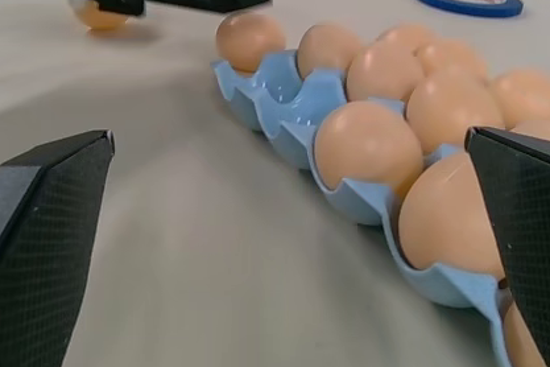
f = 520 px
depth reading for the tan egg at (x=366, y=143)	19.9 centimeters.
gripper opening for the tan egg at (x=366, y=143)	4.2 centimeters.
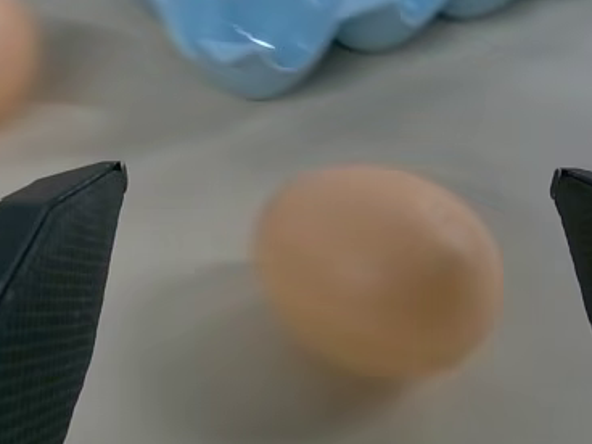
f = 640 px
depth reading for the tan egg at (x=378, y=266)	12.1 centimeters.
